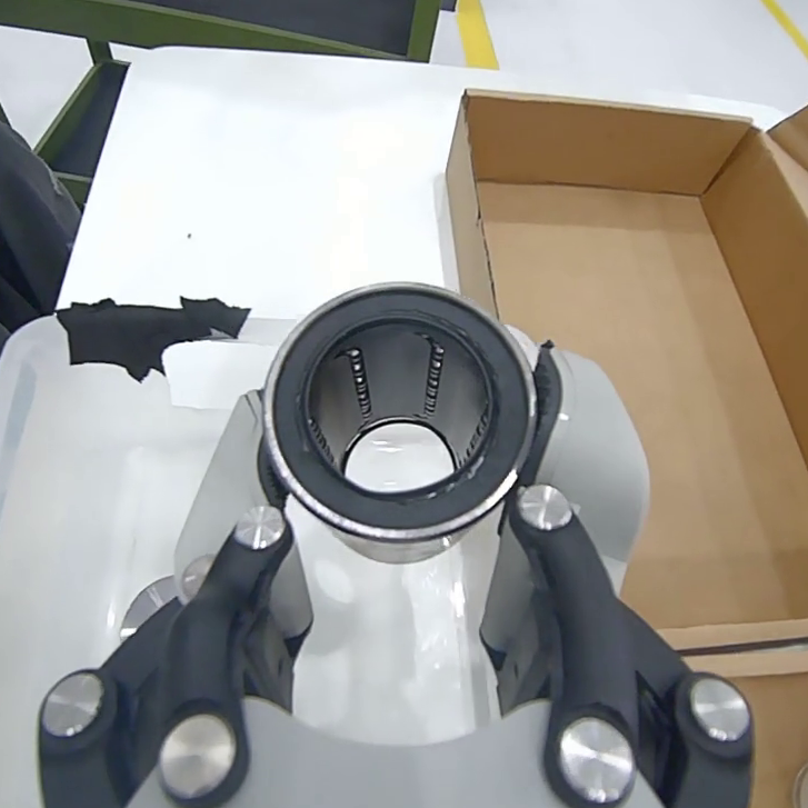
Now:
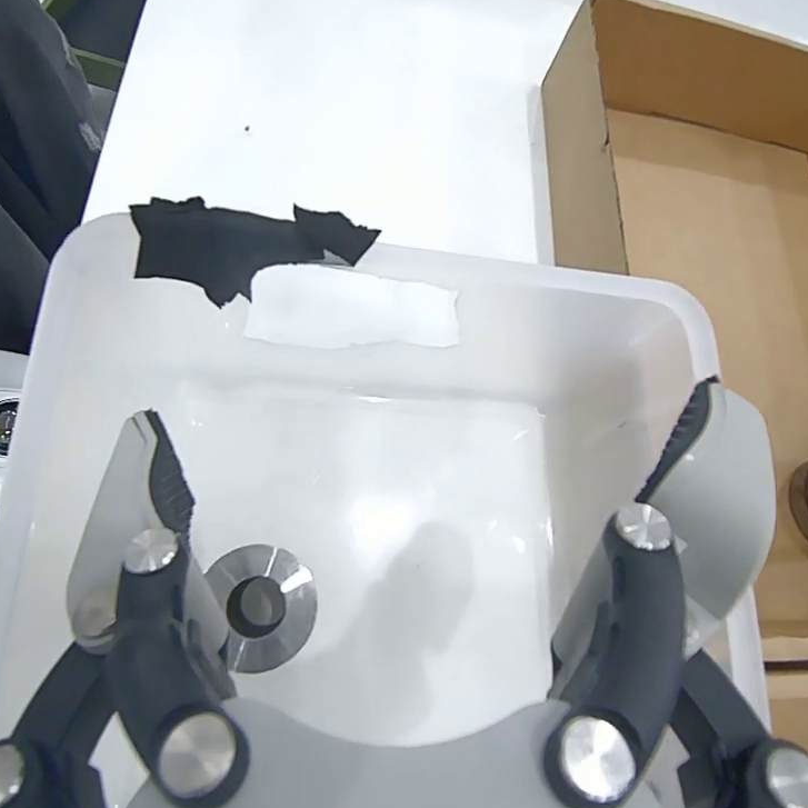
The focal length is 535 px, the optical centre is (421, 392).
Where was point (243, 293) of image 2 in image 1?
[156, 368]
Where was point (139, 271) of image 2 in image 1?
[73, 360]
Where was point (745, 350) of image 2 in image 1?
[648, 375]
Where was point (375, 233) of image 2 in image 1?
[246, 311]
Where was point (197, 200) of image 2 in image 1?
[107, 301]
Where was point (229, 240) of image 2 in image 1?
[135, 328]
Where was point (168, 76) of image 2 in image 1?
[123, 200]
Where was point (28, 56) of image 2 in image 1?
[20, 190]
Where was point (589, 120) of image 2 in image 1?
[468, 199]
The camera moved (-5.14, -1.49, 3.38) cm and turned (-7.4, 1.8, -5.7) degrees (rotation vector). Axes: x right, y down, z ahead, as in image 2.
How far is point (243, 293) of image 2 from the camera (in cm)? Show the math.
Same point in image 1: (156, 368)
Lens distortion: small
Without the rotation = (156, 368) rotated by (7.4, -1.8, 5.7) degrees = (137, 269)
Shift in x = 137 - 243 = -106 px
Pixels from centre = 137 - 421 = -284 px
Depth = (focal length * move right - pixels from centre * move ahead) / shift = (535 * (-5.14) - (-284) * 3.38) / (-106) = (-2749.9 - (-959.92)) / (-106) = -1789.98 / (-106) = 16.9 cm
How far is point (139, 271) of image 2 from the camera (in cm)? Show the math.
Same point in image 1: (73, 360)
Lens distortion: small
Without the rotation = (73, 360) rotated by (7.4, -1.8, 5.7) degrees = (50, 251)
Shift in x = 50 - 139 = -89 px
Pixels from centre = 50 - 421 = -371 px
Depth = (focal length * move right - pixels from centre * move ahead) / shift = (535 * (-5.14) - (-371) * 3.38) / (-89) = (-2749.9 - (-1253.98)) / (-89) = -1495.92 / (-89) = 16.8 cm
